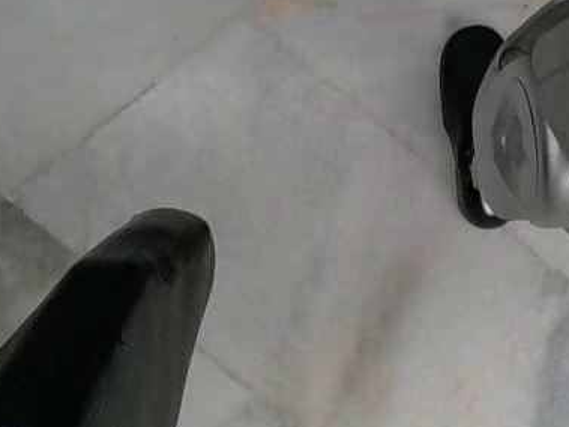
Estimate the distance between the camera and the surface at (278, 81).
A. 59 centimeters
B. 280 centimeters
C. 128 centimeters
A.
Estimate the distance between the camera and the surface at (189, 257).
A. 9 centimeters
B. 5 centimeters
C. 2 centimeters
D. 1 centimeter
A.
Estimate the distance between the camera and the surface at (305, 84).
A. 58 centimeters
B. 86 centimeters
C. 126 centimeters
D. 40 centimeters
A.
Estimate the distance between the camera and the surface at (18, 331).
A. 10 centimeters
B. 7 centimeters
B.
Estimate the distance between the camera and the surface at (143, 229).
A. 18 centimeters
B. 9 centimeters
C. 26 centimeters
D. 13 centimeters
B.
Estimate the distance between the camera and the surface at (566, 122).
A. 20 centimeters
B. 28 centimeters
A.
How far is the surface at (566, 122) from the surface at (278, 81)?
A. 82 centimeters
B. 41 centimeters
B.
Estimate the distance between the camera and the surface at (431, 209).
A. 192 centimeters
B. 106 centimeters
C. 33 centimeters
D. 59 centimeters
D.
